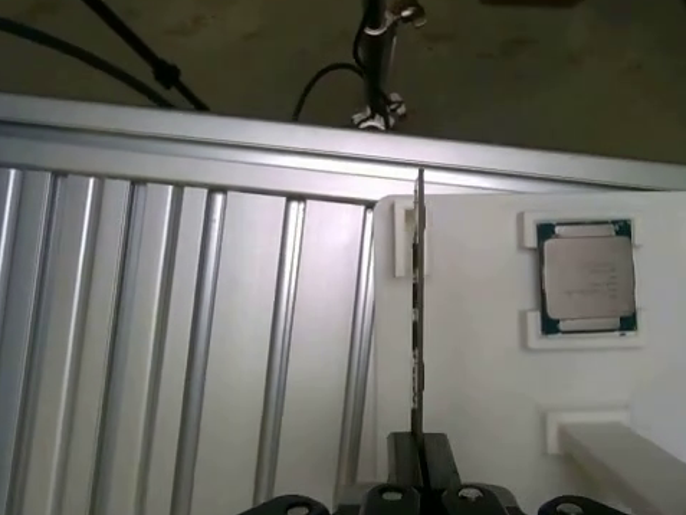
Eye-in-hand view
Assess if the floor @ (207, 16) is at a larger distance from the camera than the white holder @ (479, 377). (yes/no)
yes
